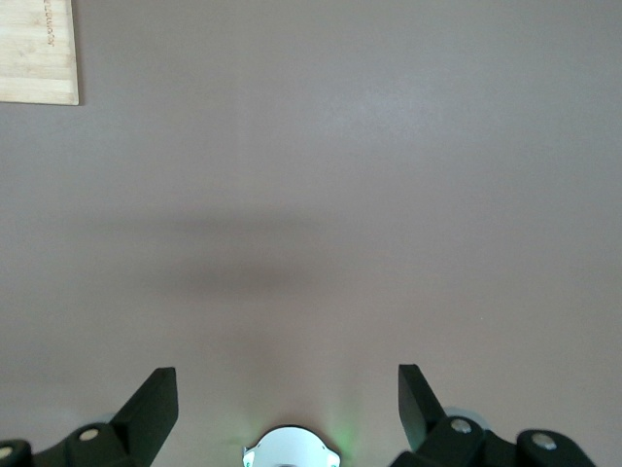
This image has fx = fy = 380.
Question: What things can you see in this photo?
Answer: Part of a wooden board, a grey surface, two gripper fingers and a white rounded part.

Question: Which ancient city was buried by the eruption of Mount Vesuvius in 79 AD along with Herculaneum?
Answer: Pompeii

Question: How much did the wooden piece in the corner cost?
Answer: I can't tell its price from the photo.

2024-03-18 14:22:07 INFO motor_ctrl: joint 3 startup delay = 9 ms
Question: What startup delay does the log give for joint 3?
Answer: The log gives a startup delay of 9 ms for joint 3.

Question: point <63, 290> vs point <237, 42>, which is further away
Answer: Point <63, 290>.

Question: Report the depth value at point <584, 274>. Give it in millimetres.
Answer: Approximately 639 millimetres.

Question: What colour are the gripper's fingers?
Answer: The gripper's fingers are black.

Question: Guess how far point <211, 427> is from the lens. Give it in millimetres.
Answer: Approximately 725 millimetres.

